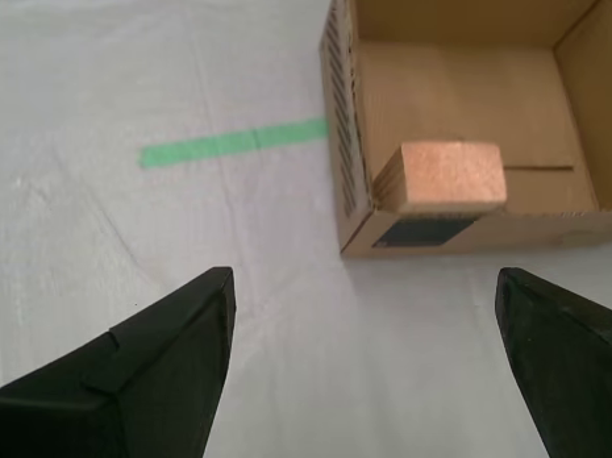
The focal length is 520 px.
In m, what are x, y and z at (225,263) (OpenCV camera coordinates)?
(-0.059, 0.026, 0.389)

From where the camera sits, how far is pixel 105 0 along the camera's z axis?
0.447 m

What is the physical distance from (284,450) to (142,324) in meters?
0.307

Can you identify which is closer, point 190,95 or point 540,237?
point 540,237

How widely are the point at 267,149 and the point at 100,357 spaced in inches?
14.33

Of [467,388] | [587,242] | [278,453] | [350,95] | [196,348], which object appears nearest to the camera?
[196,348]

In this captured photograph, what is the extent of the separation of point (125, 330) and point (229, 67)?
0.399 meters

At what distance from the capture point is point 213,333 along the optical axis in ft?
0.301

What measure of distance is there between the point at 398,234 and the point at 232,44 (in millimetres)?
233

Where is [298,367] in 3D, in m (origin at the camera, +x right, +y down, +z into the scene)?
(-0.006, 0.098, 0.373)

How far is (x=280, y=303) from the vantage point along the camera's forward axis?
1.264 ft

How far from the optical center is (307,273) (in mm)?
395

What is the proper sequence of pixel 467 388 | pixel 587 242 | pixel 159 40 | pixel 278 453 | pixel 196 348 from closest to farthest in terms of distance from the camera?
pixel 196 348, pixel 278 453, pixel 467 388, pixel 587 242, pixel 159 40

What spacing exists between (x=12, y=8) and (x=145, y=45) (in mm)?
115

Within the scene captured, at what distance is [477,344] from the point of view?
395 mm

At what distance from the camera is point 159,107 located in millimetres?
422

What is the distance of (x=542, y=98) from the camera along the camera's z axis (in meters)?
0.465

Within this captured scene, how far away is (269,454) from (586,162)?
35.6 centimetres

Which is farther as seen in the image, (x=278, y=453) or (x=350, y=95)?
(x=278, y=453)

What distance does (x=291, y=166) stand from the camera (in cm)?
42.1

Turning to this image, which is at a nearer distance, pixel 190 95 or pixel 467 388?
pixel 467 388

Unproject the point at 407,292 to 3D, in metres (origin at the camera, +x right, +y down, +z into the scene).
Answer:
(0.078, 0.049, 0.400)

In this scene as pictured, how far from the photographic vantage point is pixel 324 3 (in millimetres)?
477
